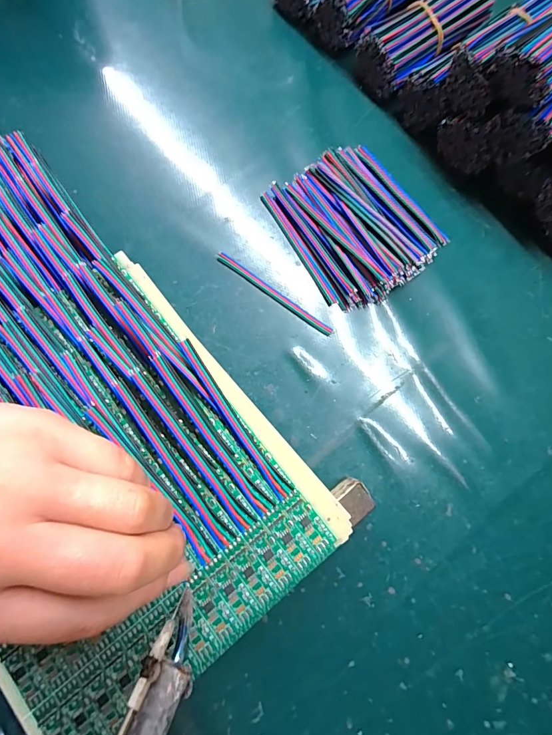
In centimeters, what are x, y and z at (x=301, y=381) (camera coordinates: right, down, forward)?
(1.7, 0.9, 25.1)

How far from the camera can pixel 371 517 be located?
23.9 centimetres

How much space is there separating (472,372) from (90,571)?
246 millimetres

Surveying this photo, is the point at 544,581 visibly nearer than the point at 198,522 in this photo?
No

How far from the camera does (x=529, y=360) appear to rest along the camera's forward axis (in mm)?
263

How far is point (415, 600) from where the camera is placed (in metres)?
0.23

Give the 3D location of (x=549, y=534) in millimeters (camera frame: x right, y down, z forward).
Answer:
(173, 106, 243)

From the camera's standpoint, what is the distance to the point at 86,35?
0.29 meters

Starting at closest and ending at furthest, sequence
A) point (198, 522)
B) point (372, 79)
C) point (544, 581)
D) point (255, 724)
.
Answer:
point (198, 522), point (255, 724), point (544, 581), point (372, 79)

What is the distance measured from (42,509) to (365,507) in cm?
15.9

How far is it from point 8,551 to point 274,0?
411 millimetres

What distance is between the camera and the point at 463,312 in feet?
0.87

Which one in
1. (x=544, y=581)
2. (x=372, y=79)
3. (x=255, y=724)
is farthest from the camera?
(x=372, y=79)

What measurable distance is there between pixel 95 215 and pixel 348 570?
0.29 m

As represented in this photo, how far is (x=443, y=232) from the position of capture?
27.6cm

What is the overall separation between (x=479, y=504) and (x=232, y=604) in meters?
0.17

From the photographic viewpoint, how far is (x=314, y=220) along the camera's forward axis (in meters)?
0.26

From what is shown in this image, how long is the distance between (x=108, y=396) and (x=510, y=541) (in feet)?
0.84

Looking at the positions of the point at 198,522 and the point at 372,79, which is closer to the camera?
the point at 198,522

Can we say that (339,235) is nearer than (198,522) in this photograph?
No

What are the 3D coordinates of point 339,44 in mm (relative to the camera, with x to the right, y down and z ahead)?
(49, -252, 292)

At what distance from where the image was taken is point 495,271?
0.897 feet

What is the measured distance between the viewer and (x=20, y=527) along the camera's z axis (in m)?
0.12
